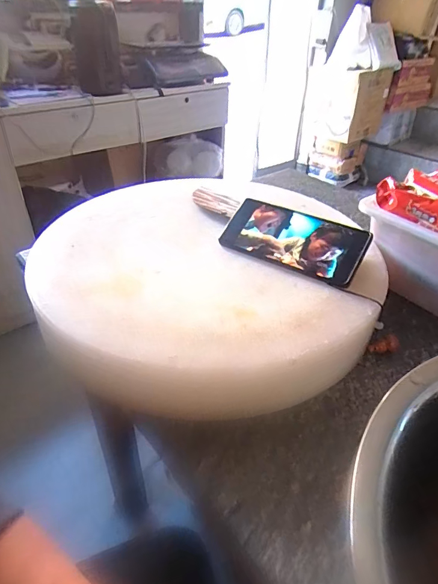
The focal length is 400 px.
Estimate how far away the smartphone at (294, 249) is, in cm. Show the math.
Edge pixels: (233, 215), (361, 262)
Real span across the line of sight ≈ 15.7 cm
Span in the image = √((361 − 233)² + (262 − 215)²) = 136 px
Depth = focal length × real span ÷ span in the image = 400 × 15.7 ÷ 136 = 46.2 cm
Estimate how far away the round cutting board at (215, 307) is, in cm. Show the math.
Edge pixels: (24, 275), (386, 298)
Real span across the line of sight ≈ 43.2 cm
Span in the image = √((386 − 24)² + (298 − 275)²) = 363 px
Depth = focal length × real span ÷ span in the image = 400 × 43.2 ÷ 363 = 47.6 cm
